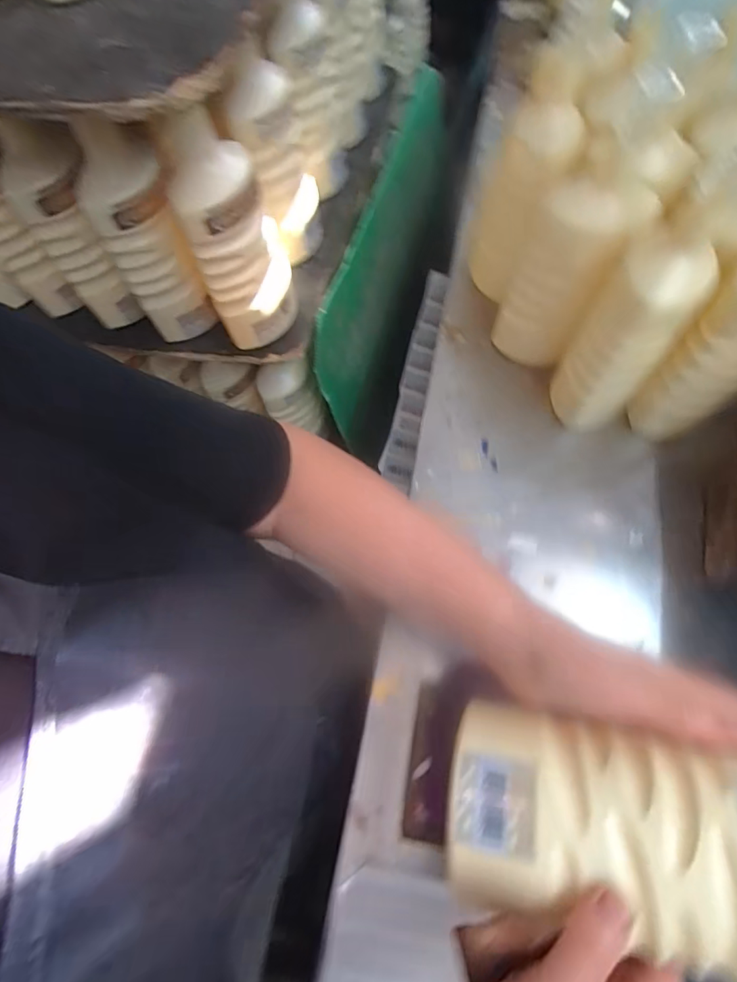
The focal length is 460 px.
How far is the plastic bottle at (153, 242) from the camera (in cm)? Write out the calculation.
Edge pixels: (94, 116), (178, 341)
Actual size ≈ 24.1 cm
Apparent size = sqrt((178 - 94)^2 + (341 - 116)^2) = 240 px
Distance = focal length * actual size / apparent size = 460 * 24.1 / 240 = 46.2 cm
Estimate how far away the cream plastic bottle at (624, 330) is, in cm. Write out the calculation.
Edge pixels: (702, 239), (562, 422)
Actual size ≈ 21.3 cm
Apparent size = sqrt((702 - 562)^2 + (422 - 239)^2) = 230 px
Distance = focal length * actual size / apparent size = 460 * 21.3 / 230 = 42.6 cm
